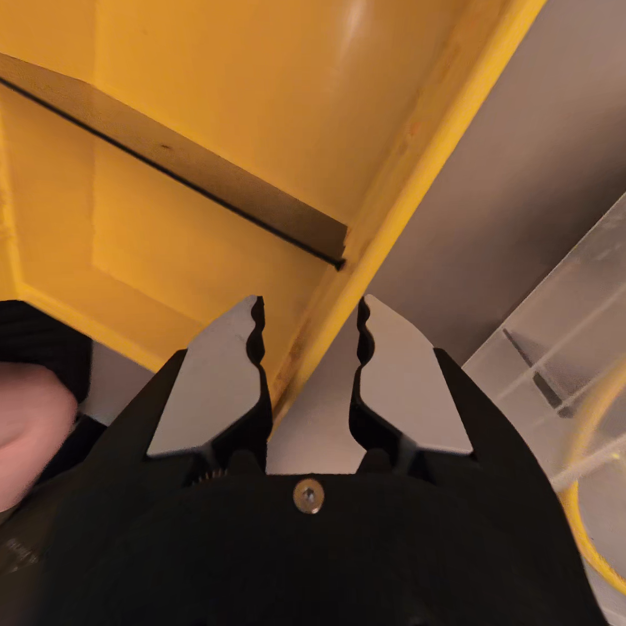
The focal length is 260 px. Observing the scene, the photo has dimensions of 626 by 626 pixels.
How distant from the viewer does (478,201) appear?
144mm

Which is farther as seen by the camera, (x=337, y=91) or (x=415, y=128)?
(x=337, y=91)

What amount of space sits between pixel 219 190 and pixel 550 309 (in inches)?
6.72

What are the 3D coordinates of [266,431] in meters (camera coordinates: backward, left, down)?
(-0.079, 0.014, 0.036)

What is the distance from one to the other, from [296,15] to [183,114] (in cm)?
8.2

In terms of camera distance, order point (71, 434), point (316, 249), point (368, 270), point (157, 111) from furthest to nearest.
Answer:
point (71, 434) > point (157, 111) > point (316, 249) > point (368, 270)

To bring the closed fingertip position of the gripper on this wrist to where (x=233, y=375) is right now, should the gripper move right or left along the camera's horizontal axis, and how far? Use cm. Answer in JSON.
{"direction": "left", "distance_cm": 2.3}

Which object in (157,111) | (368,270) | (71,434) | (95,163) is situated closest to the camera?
(368,270)

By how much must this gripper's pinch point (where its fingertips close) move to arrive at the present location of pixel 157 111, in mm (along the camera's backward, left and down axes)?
(-19, 96, -120)

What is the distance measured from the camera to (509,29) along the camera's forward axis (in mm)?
54

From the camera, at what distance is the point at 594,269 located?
121 mm

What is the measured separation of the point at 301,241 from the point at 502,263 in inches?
4.97

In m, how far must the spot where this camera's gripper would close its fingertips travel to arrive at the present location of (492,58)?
0.109

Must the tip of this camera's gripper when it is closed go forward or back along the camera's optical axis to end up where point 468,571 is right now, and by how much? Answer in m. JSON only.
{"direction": "back", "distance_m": 0.104}

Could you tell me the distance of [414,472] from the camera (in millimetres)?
64

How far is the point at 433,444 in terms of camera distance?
6.3 centimetres

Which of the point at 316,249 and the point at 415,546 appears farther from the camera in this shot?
the point at 316,249

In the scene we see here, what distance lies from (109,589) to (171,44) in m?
0.227

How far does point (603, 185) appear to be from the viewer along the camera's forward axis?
12.9cm

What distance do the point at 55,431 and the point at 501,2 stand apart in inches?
17.54

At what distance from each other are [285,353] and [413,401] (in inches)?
6.14

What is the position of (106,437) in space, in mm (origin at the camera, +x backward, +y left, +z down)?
(-65, 51, 31)

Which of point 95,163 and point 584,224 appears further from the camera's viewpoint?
point 95,163

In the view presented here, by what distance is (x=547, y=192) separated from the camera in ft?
0.445

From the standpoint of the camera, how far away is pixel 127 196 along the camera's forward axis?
0.195 m

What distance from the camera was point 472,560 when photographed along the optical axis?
0.139 ft

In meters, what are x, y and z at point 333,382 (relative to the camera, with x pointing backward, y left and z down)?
(-0.222, -0.018, 0.059)
